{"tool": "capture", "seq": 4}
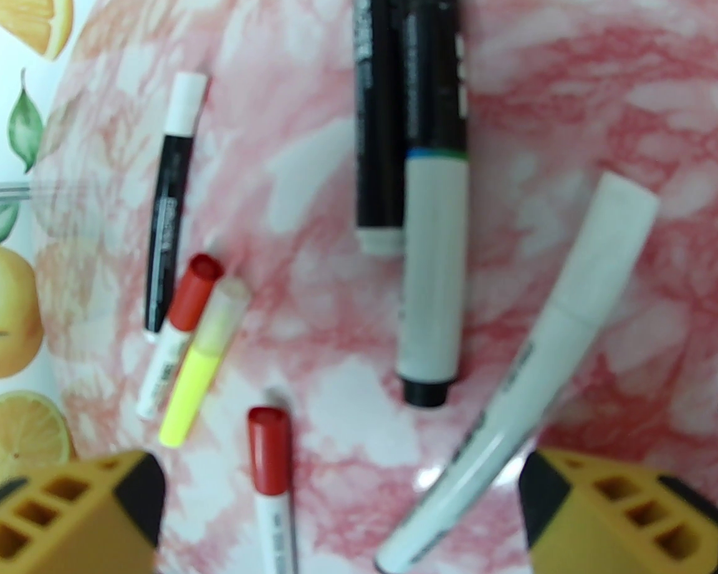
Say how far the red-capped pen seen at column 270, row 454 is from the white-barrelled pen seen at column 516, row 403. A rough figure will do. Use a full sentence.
distance from the red-capped pen seen at column 270, row 454 to the white-barrelled pen seen at column 516, row 403 is roughly 10cm
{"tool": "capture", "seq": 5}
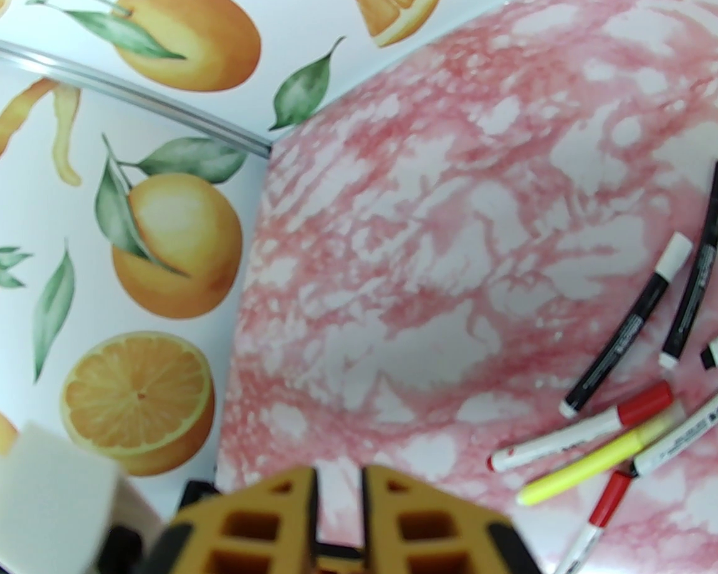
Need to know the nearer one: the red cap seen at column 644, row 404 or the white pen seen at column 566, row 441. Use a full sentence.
From the camera's viewpoint, the closer of the red cap seen at column 644, row 404 and the white pen seen at column 566, row 441 is the red cap.
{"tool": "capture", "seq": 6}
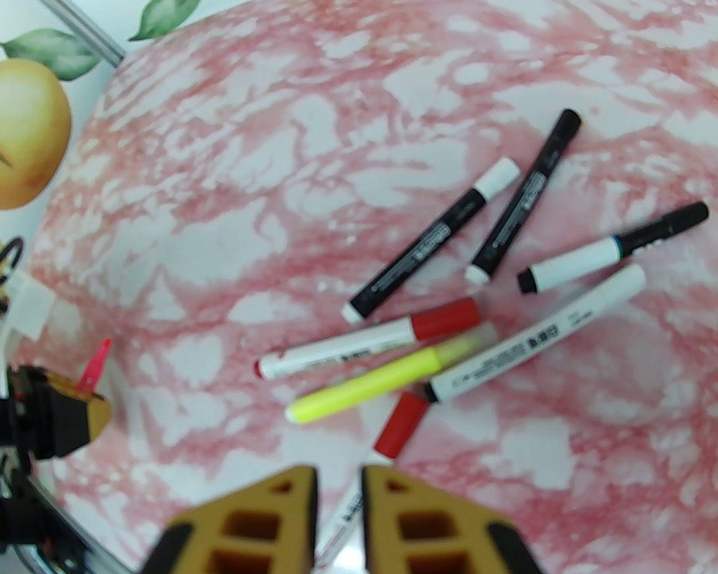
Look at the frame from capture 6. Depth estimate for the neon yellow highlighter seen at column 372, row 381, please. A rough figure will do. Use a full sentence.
Relative to the camera, the neon yellow highlighter seen at column 372, row 381 sits at a depth of 23cm.
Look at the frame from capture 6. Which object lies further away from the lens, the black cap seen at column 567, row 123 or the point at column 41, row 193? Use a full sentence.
Out of the black cap seen at column 567, row 123 and the point at column 41, row 193, the one further from the camera is the point at column 41, row 193.
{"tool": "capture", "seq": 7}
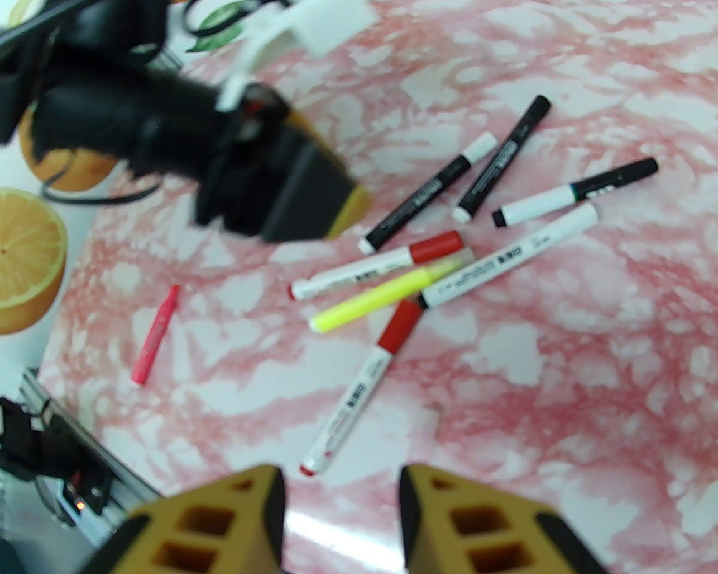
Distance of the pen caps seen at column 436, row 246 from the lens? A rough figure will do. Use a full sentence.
The depth of the pen caps seen at column 436, row 246 is 30cm.
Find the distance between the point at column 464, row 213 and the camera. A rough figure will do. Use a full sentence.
In camera coordinates, the point at column 464, row 213 has a depth of 30cm.
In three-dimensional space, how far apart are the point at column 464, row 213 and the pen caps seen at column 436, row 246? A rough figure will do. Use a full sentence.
The direct distance between the point at column 464, row 213 and the pen caps seen at column 436, row 246 works out to 3cm.
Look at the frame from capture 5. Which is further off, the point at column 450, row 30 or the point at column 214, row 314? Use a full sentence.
Of the point at column 450, row 30 and the point at column 214, row 314, the more distant from the viewpoint is the point at column 214, row 314.
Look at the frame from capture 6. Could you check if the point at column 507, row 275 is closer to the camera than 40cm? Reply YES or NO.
YES
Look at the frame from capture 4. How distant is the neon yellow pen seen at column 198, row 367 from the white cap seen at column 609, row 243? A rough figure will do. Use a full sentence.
The vector from the white cap seen at column 609, row 243 to the neon yellow pen seen at column 198, row 367 has a length of 17cm.
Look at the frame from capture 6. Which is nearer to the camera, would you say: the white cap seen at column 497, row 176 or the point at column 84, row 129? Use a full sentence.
Between the white cap seen at column 497, row 176 and the point at column 84, row 129, the one closer to the camera is the white cap seen at column 497, row 176.
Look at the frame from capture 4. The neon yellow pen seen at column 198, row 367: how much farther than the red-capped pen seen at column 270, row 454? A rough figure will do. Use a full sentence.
Depth-wise, the neon yellow pen seen at column 198, row 367 exceeds the red-capped pen seen at column 270, row 454 by 3cm.
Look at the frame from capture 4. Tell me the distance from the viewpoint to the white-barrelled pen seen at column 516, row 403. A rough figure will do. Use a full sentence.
The distance from the camera to the white-barrelled pen seen at column 516, row 403 is 9cm.
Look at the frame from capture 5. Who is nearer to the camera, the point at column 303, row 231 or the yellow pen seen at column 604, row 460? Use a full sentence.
Out of the point at column 303, row 231 and the yellow pen seen at column 604, row 460, closest to the camera is the yellow pen seen at column 604, row 460.
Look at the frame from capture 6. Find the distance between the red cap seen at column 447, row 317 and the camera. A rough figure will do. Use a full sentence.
Along the camera's viewing axis, the red cap seen at column 447, row 317 is 23cm out.
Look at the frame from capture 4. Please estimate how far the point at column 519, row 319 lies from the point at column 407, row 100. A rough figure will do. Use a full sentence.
Measured point to point, the point at column 519, row 319 and the point at column 407, row 100 are 6cm apart.
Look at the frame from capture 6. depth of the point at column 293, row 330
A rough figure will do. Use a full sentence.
The picture puts the point at column 293, row 330 at a depth of 28cm.
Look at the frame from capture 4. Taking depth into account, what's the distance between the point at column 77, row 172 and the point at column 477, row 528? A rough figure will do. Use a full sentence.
The real-world distance between the point at column 77, row 172 and the point at column 477, row 528 is approximately 43cm.
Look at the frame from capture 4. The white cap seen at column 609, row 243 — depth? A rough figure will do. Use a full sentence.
The range from the camera to the white cap seen at column 609, row 243 is 7cm.
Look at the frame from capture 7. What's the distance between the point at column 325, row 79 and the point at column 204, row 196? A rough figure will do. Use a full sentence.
Measured point to point, the point at column 325, row 79 and the point at column 204, row 196 are 35cm apart.
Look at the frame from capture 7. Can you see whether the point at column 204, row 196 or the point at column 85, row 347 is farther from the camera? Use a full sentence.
Given the point at column 204, row 196 and the point at column 85, row 347, the farther one from the lens is the point at column 85, row 347.
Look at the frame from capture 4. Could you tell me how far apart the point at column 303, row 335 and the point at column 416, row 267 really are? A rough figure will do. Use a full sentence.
The point at column 303, row 335 and the point at column 416, row 267 are 6cm apart.
